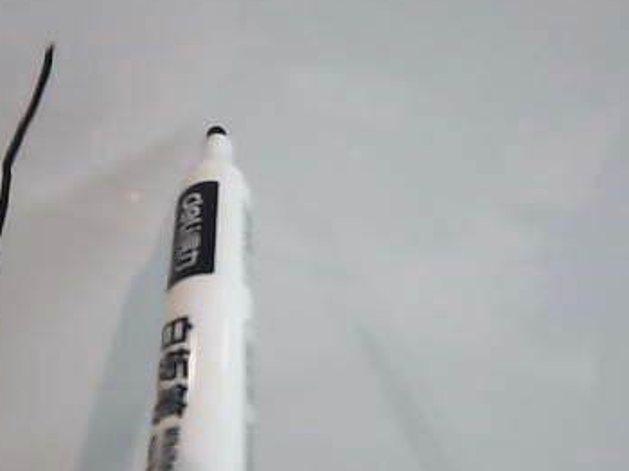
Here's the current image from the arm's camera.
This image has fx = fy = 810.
How far away from the viewer does the spot at (x=130, y=423) sit? ~26.0 cm
How far away from the viewer does the spot at (x=451, y=468) sit? ~24.7 cm
How far away from the viewer does the spot at (x=4, y=428) sit? ~27.0 cm
How far away from the viewer does the spot at (x=54, y=248) sit? ~24.6 cm
How far away from the viewer does the spot at (x=340, y=358) sit? ~24.3 cm
How far away from the viewer does the spot at (x=24, y=275) sit? ~24.9 cm
What's the distance from my viewpoint to the spot at (x=112, y=274)? ~24.6 cm
Measure how far the spot at (x=451, y=468) and the spot at (x=4, y=428) are from each other. ~14.9 cm
